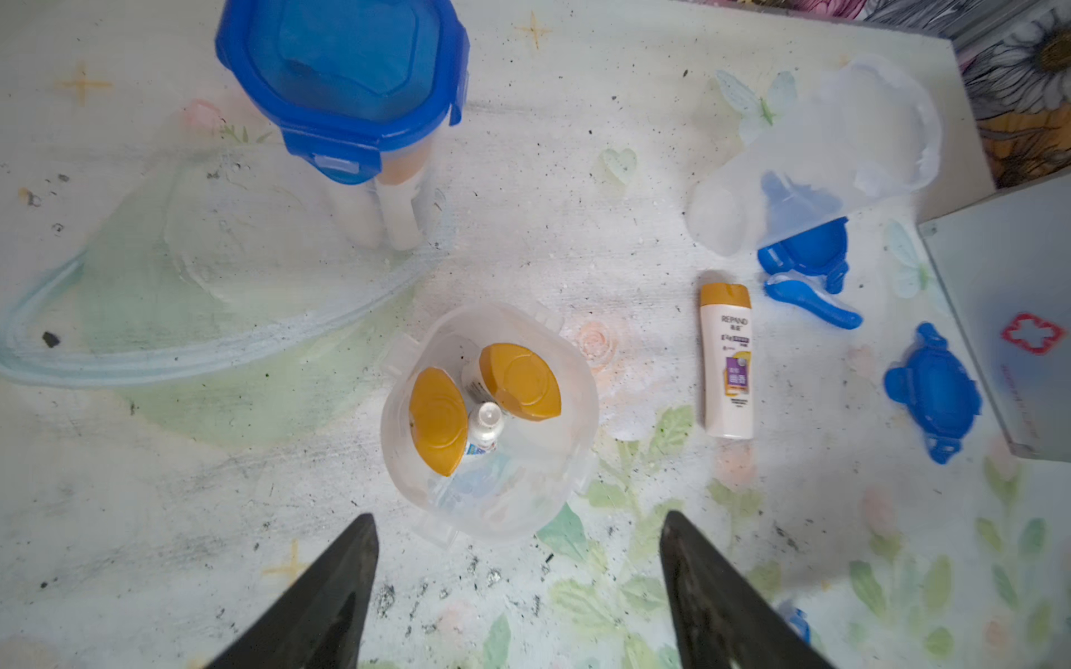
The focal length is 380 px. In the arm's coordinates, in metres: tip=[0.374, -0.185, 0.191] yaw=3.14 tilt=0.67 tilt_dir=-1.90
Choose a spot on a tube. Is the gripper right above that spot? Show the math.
Tube: pixel (486, 423)
Going straight down, the gripper lands at: (463, 441)
Error right in the picture ≈ 0.001 m
Error up in the picture ≈ 0.020 m
Picture right, in the arm's axes = (cos(yaw), sin(yaw)) = (cos(3.14), sin(3.14)) = (-1.000, 0.002)
Picture up, in the arm's axes = (-sin(yaw), cos(yaw)) = (-0.002, -1.000)
Move = error right · picture right + error up · picture up = 0.001 · (-1.000, 0.002) + 0.020 · (-0.002, -1.000) = (-0.001, -0.020) m
New position = tip + move = (0.374, -0.185) + (-0.001, -0.020) = (0.373, -0.205) m
Distance to move = √((-0.001)² + (-0.020)²) = 0.02002 m
Lined up (within 0.02 m)? 0.02002 ≥ 0.02, so no
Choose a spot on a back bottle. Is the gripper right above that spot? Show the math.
Back bottle: pixel (727, 362)
Going straight down, the gripper lands at: (463, 441)
Error right in the picture ≈ 0.206 m
Error up in the picture ≈ 0.053 m
Picture right, in the arm's axes = (cos(yaw), sin(yaw)) = (cos(3.14), sin(3.14)) = (-1.000, 0.002)
Picture up, in the arm's axes = (-sin(yaw), cos(yaw)) = (-0.002, -1.000)
Move = error right · picture right + error up · picture up = 0.206 · (-1.000, 0.002) + 0.053 · (-0.002, -1.000) = (-0.206, -0.053) m
New position = tip + move = (0.374, -0.185) + (-0.206, -0.053) = (0.168, -0.238) m
Distance to move = √((-0.206)² + (-0.053)²) = 0.213 m
Lined up (within 0.02 m)? 0.213 ≥ 0.02, so no
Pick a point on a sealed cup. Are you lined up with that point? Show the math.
Sealed cup: pixel (348, 86)
Going straight down, the gripper lands at: (463, 441)
Error right in the picture ≈ -0.056 m
Error up in the picture ≈ 0.138 m
Picture right, in the arm's axes = (cos(yaw), sin(yaw)) = (cos(3.14), sin(3.14)) = (-1.000, 0.002)
Picture up, in the arm's axes = (-sin(yaw), cos(yaw)) = (-0.002, -1.000)
Move = error right · picture right + error up · picture up = -0.056 · (-1.000, 0.002) + 0.138 · (-0.002, -1.000) = (0.056, -0.138) m
New position = tip + move = (0.374, -0.185) + (0.056, -0.138) = (0.430, -0.323) m
Distance to move = √(0.056² + (-0.138)²) = 0.149 m
Lined up (within 0.02 m)? 0.149 ≥ 0.02, so no
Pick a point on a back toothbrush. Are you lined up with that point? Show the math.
Back toothbrush: pixel (812, 297)
Going straight down, the gripper lands at: (463, 441)
Error right in the picture ≈ 0.317 m
Error up in the picture ≈ 0.111 m
Picture right, in the arm's axes = (cos(yaw), sin(yaw)) = (cos(3.14), sin(3.14)) = (-1.000, 0.002)
Picture up, in the arm's axes = (-sin(yaw), cos(yaw)) = (-0.002, -1.000)
Move = error right · picture right + error up · picture up = 0.317 · (-1.000, 0.002) + 0.111 · (-0.002, -1.000) = (-0.317, -0.110) m
New position = tip + move = (0.374, -0.185) + (-0.317, -0.110) = (0.057, -0.295) m
Distance to move = √((-0.317)² + (-0.110)²) = 0.336 m
Lined up (within 0.02 m)? 0.336 ≥ 0.02, so no
